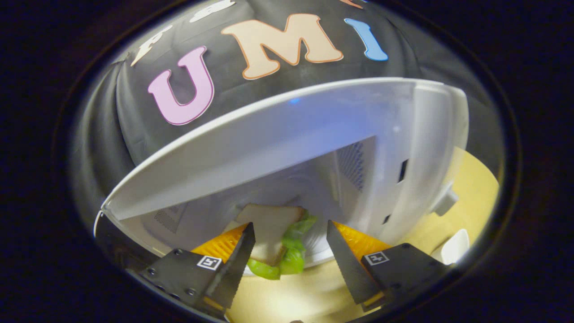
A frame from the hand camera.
Input: Who's closer to the camera, the surface at (180, 119) or the surface at (235, 265)? Reply in plain English.
Output: The surface at (235, 265) is closest.
Input: Estimate depth: the surface at (225, 98). Reply in plain English.
Output: It's roughly 38.3 centimetres from the lens.
Input: At what distance from the camera does the surface at (228, 233) appear? Reply in plain English.
Output: Depth: 10.9 centimetres.
Input: Can you tell how far the surface at (198, 102) is from the camera? Reply in plain English.
Output: Roughly 37.1 centimetres.
Input: Work out how far the surface at (184, 125) is from the camera's viewpoint. Reply in plain English.
Output: Its depth is about 40.1 centimetres.
Input: how far is the surface at (198, 102) from the surface at (184, 125) in real life
Reply in plain English.
Output: I'd say 10.8 centimetres.
Input: What's the depth to the surface at (365, 73)? Reply in plain English.
Output: I'd say 37.9 centimetres.
